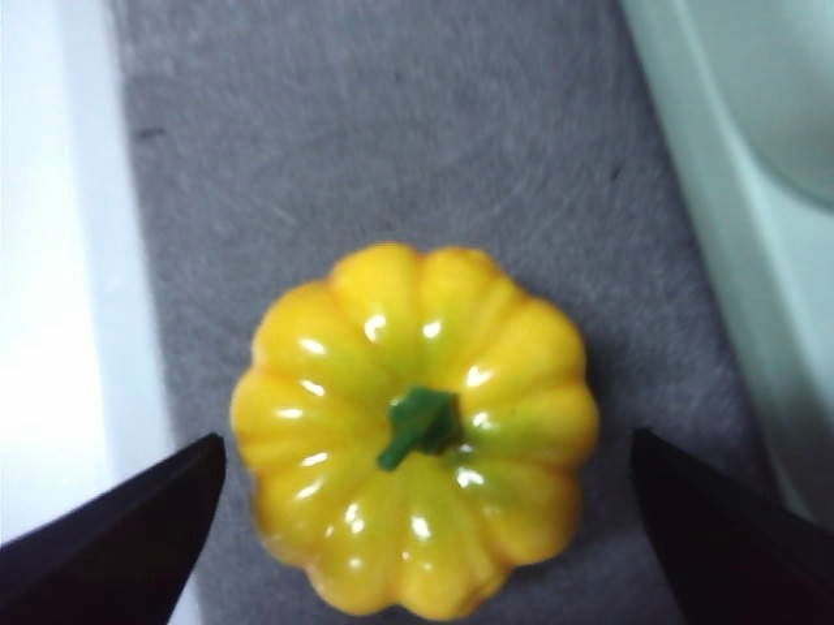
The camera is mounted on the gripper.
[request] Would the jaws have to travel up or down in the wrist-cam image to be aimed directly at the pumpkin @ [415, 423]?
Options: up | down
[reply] up
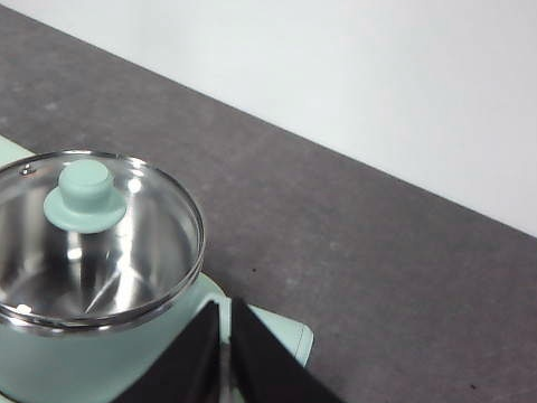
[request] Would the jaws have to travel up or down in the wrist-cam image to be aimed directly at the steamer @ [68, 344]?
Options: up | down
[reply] down
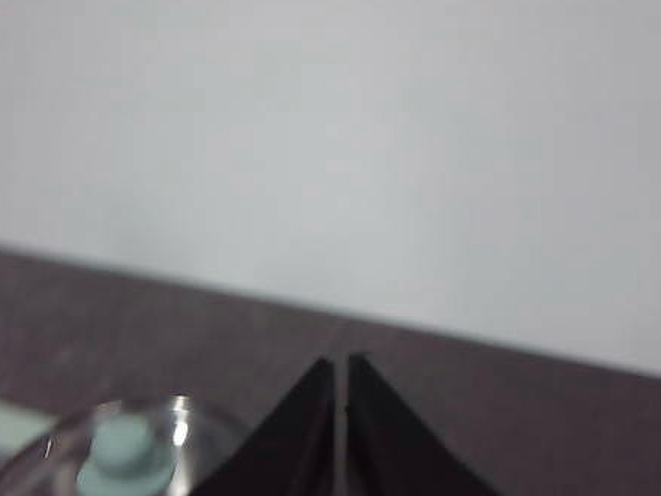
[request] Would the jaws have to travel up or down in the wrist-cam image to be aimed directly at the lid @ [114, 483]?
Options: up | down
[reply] down
